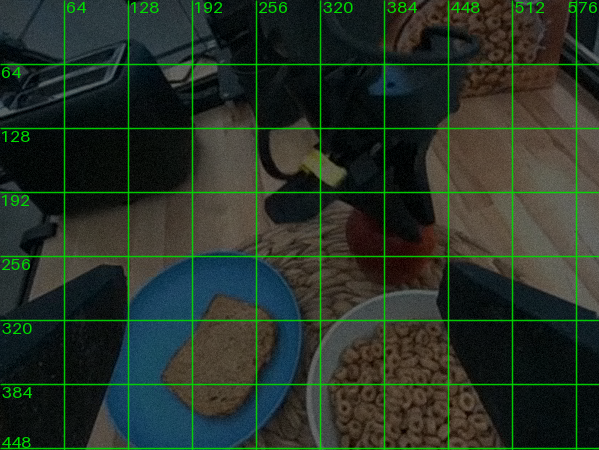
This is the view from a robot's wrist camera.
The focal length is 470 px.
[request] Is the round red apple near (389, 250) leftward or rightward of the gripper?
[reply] right
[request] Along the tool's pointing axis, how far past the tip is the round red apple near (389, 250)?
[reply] 247 millimetres
